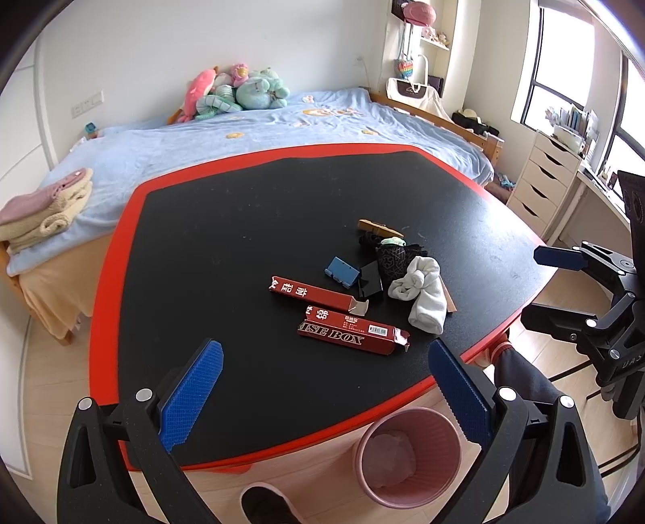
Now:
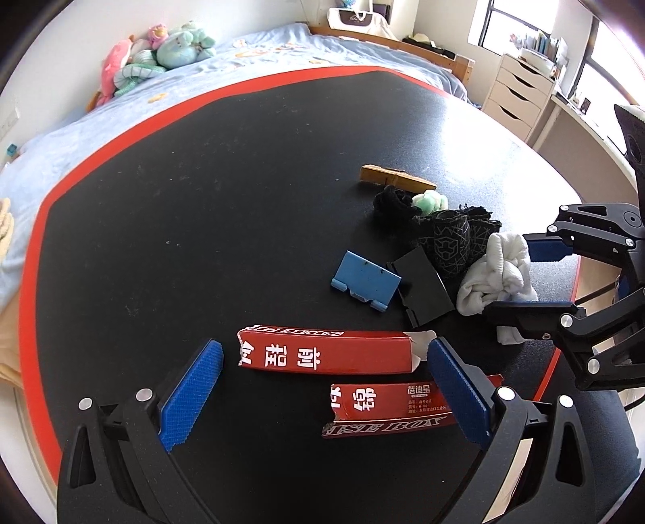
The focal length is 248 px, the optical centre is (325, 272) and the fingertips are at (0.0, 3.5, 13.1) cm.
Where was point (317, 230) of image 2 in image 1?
[326, 248]
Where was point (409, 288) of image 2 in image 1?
[367, 282]
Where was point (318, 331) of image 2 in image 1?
[310, 284]
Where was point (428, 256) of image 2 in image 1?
[378, 266]
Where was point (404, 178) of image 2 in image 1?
[382, 229]
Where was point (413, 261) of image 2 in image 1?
[369, 267]
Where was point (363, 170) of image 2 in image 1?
[360, 222]
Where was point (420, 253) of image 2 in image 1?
[375, 264]
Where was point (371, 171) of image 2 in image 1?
[364, 223]
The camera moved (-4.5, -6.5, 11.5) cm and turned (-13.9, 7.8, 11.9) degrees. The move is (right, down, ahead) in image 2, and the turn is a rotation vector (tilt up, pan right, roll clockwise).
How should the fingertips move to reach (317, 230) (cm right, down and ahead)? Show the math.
Match in image 1: (326, 248)
Lens distortion: small
Corrected for the turn = (326, 248) rotated by (13.9, -7.8, -11.9) degrees = (279, 188)
Shift in y = 188 − 230 = -42 px
Pixels from centre = 188 − 272 = -84 px
Depth = (focal length × move down − pixels from centre × move ahead) ÷ shift = (248 × (-6.5) − (-84) × 11.5) ÷ (-42) = (-1612 − (-966)) ÷ (-42) = -646 ÷ (-42) = 15.4 cm
Right of the camera = (x − centre x) × depth ÷ focal length = (317 − 325) × 15.4 ÷ 248 = -0.5 cm
Down from the camera = (y − centre y) × depth ÷ focal length = (230 − 272) × 15.4 ÷ 248 = -2.6 cm
From the fingertips = (right, down, depth) − fingertips = (-0.5, -2.6, 15.4) − (0.0, 3.5, 13.1) = (-0.5, -6.1, 2.3) cm
If I closed now, would that point be between the fingertips? no
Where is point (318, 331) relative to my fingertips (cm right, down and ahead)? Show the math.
Match in image 1: (310, 284)
Lens distortion: small
Corrected for the turn = (310, 284) rotated by (13.9, -7.8, -11.9) degrees = (272, 230)
Shift in y = 230 − 331 = -101 px
Pixels from centre = 230 − 272 = -42 px
Depth = (focal length × move down − pixels from centre × move ahead) ÷ shift = (248 × (-6.5) − (-42) × 11.5) ÷ (-101) = (-1612 − (-483)) ÷ (-101) = -1129 ÷ (-101) = 11.2 cm
Right of the camera = (x − centre x) × depth ÷ focal length = (318 − 325) × 11.2 ÷ 248 = -0.3 cm
Down from the camera = (y − centre y) × depth ÷ focal length = (331 − 272) × 11.2 ÷ 248 = 2.7 cm
From the fingertips = (right, down, depth) − fingertips = (-0.3, 2.7, 11.2) − (0.0, 3.5, 13.1) = (-0.3, -0.8, -1.9) cm
If I closed now, would that point be between the fingertips? maybe
